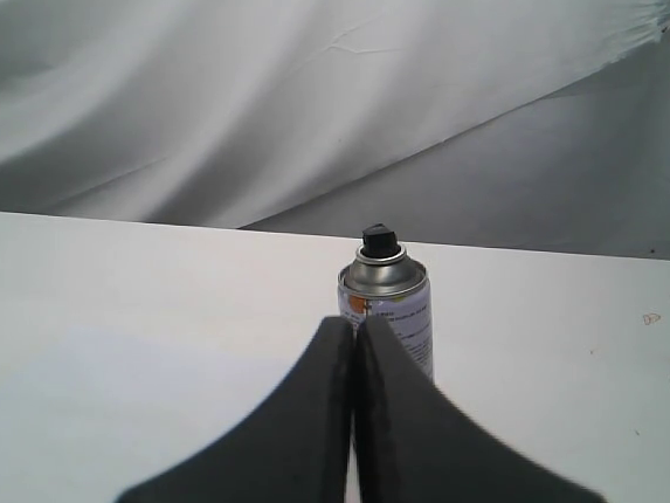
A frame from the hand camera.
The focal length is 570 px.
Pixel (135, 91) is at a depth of 105.8 centimeters.
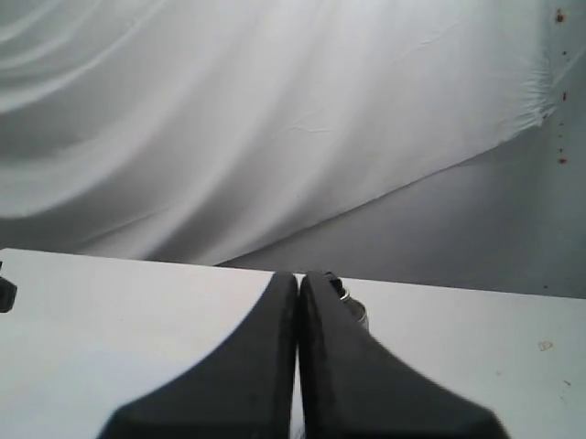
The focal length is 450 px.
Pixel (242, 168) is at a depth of 103.0 centimeters.
